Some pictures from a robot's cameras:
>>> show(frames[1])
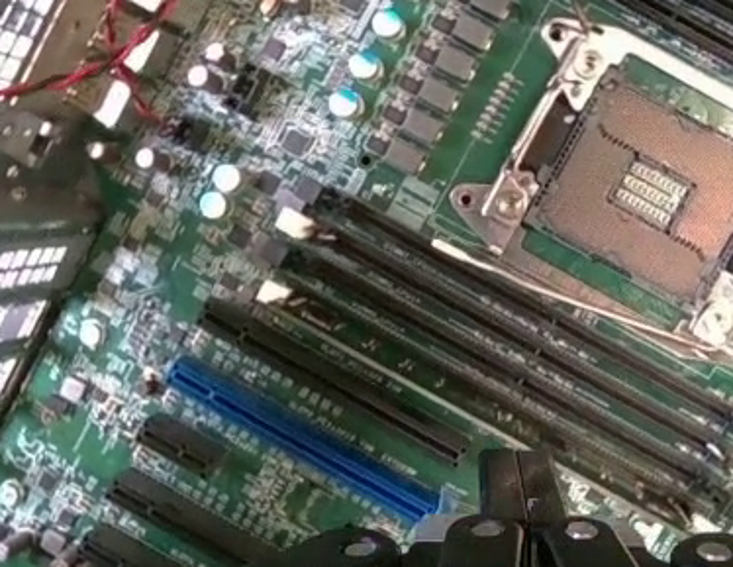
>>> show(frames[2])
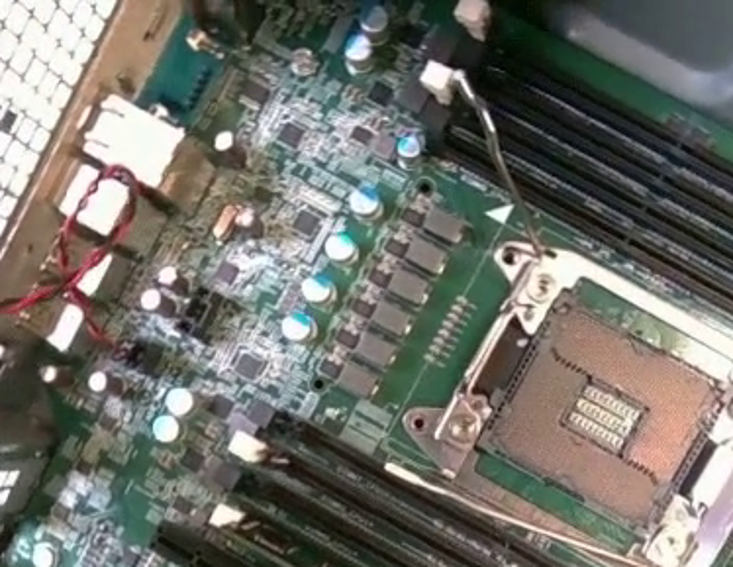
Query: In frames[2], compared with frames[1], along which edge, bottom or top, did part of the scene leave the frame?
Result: Bottom.
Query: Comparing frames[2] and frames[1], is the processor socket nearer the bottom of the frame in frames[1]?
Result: No.
